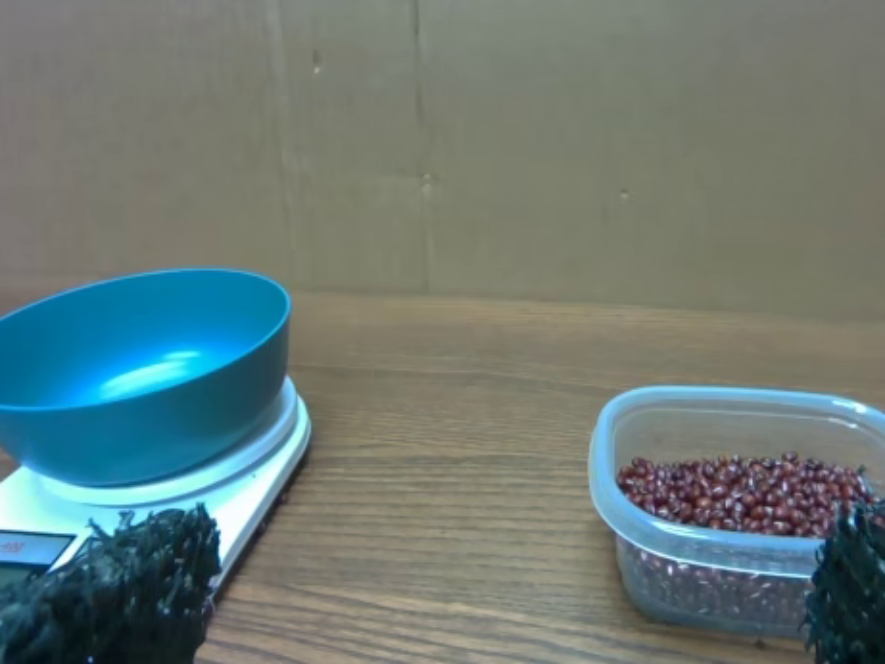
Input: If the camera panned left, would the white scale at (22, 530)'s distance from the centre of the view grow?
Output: no
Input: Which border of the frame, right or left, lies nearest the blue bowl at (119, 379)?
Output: left
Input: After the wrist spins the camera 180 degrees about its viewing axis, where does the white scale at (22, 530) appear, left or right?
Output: right
